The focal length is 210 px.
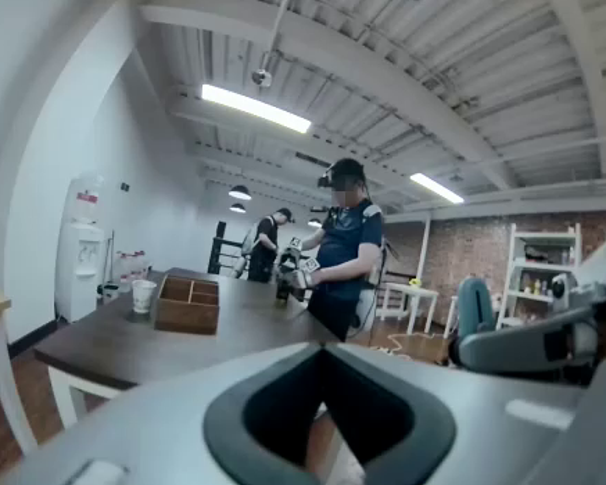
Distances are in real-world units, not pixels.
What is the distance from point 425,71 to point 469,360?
7.673 feet

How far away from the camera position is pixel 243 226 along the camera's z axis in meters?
4.903

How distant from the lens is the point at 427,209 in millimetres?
4083

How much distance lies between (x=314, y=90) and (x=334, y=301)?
2309 millimetres

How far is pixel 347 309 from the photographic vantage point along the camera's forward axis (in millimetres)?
1136

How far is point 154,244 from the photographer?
3325 mm

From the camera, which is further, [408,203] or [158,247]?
[408,203]

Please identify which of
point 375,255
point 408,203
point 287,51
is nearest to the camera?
point 375,255

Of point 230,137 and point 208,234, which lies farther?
point 208,234

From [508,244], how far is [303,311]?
3.774 m

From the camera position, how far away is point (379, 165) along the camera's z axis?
11.406 ft

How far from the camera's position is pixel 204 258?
15.598 ft

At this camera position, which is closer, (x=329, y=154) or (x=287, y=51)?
(x=287, y=51)

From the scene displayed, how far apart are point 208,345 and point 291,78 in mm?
2562

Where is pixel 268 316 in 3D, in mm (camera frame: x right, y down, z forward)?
(-141, 299, 812)

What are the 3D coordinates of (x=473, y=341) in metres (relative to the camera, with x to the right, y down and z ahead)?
(0.113, 0.067, 0.107)

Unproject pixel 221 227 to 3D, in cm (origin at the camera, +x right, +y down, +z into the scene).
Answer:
(-147.0, -26.3, 364.3)

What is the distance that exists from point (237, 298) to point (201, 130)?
144.50 inches

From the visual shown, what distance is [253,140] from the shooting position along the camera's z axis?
3.544 metres

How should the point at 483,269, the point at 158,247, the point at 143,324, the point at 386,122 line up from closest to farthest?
1. the point at 143,324
2. the point at 386,122
3. the point at 483,269
4. the point at 158,247

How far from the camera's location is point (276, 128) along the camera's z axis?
2.859 m

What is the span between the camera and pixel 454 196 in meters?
2.691

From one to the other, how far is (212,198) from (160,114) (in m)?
2.574
